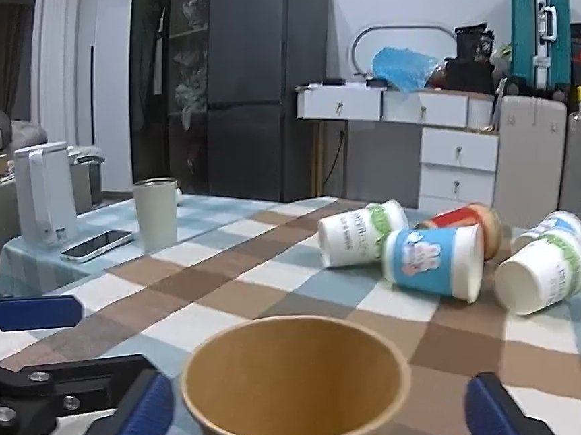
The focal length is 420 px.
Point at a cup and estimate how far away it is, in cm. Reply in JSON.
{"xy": [433, 261], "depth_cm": 36.0}
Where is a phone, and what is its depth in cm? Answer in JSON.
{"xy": [107, 240], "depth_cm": 81.2}
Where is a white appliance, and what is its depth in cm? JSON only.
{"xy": [40, 167], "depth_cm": 69.4}
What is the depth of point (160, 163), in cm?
267.7
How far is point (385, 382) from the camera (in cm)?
14.2
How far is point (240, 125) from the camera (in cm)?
215.3
